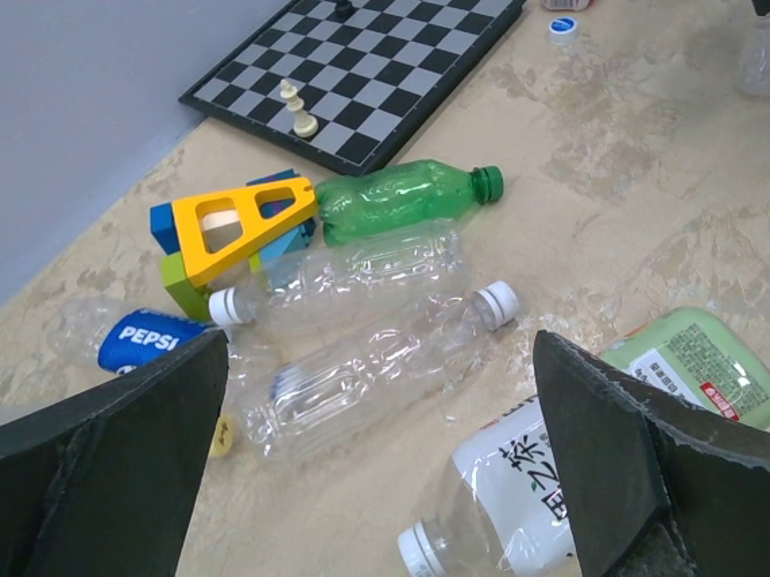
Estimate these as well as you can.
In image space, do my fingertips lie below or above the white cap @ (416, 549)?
The fingertips appear above the white cap @ (416, 549) in the frame.

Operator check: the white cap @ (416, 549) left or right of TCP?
I'd say right.

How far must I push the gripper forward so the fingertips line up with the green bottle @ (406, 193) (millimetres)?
248 mm forward.

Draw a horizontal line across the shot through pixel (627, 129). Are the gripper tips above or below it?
The gripper tips appear below pixel (627, 129) in the shot.

